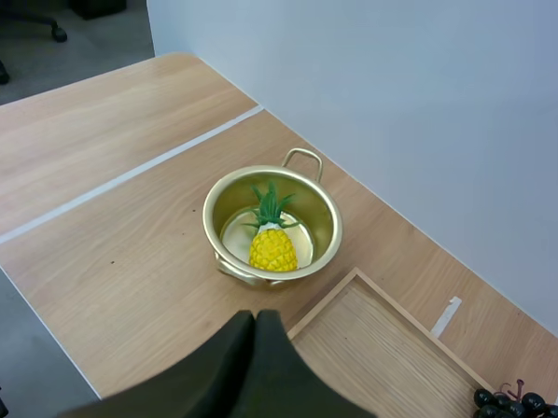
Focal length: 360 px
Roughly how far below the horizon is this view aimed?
51°
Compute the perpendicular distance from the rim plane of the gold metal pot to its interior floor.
69mm
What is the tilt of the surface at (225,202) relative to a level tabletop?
81°
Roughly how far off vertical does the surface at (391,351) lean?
89°
